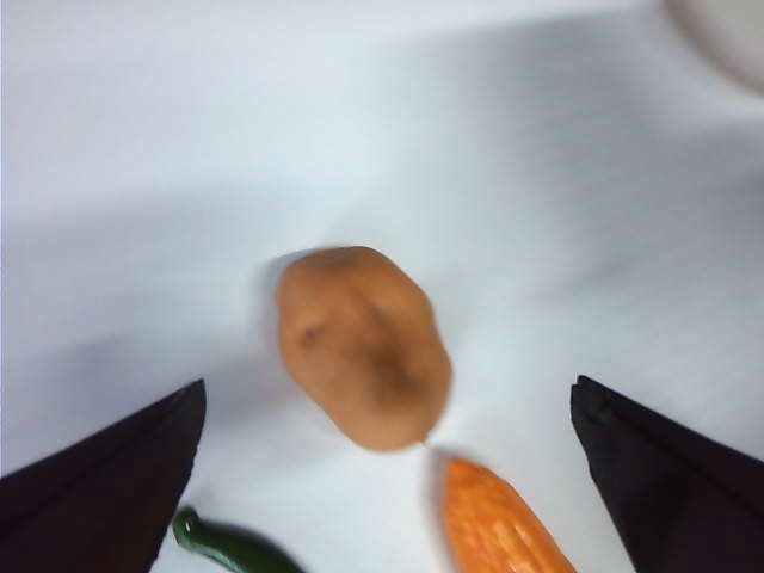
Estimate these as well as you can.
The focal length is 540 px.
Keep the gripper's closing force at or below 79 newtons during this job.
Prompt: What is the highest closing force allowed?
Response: The highest closing force allowed is 79 newtons.

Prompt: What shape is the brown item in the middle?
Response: It is a lumpy, rounded oval.

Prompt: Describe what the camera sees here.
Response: A brown, potato-like item lies on a white surface between two dark gripper fingers. Part of an orange bumpy item and part of a dark green item show along the bottom edge. A pale curved object is cut off in the top right corner.

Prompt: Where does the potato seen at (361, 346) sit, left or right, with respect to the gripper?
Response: Left.

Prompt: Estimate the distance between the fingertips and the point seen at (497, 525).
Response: ~4.8 in.

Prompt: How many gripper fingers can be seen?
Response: Two fingers

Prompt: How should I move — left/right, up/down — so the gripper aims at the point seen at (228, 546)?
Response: 2.7 in to the left / 4.3 in down.

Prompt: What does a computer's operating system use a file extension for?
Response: It uses the extension to help tell what type of file it is and which program should open it.

